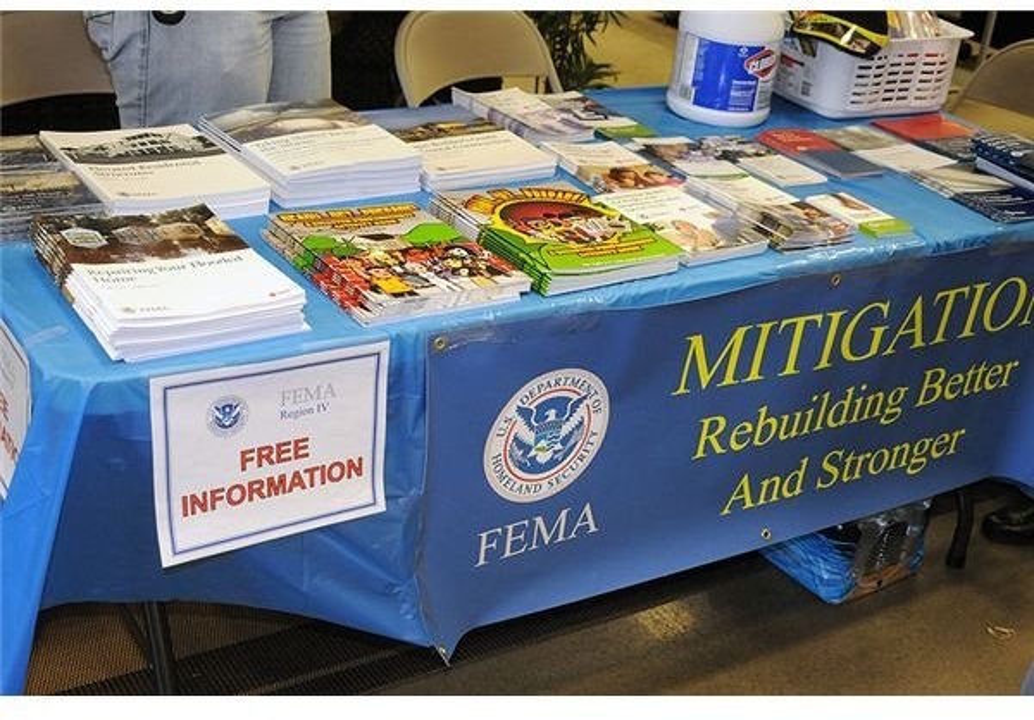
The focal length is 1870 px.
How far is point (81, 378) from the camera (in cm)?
185.7
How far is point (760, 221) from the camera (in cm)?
229.5
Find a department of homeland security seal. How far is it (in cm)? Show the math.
Location: (547, 434)
Edges: (498, 493), (595, 376)
Span in pixels = sqrt((595 - 498)^2 + (493 - 376)^2) = 152 px
Real span: about 17.6 cm
Depth = focal length * real span / span in pixels = 1870 * 17.6 / 152 = 216.5 cm
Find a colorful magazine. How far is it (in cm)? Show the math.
Location: (392, 262)
Edges: (267, 235), (526, 286)
Span in pixels = sqrt((526 - 267)^2 + (286 - 235)^2) = 264 px
Real span: about 29.4 cm
Depth = focal length * real span / span in pixels = 1870 * 29.4 / 264 = 208.2 cm
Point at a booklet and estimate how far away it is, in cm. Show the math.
Location: (164, 281)
Edges: (37, 254), (302, 309)
Span in pixels = sqrt((302 - 37)^2 + (309 - 254)^2) = 271 px
Real span: about 28.4 cm
Depth = focal length * real span / span in pixels = 1870 * 28.4 / 271 = 196.0 cm
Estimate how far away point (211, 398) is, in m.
1.912
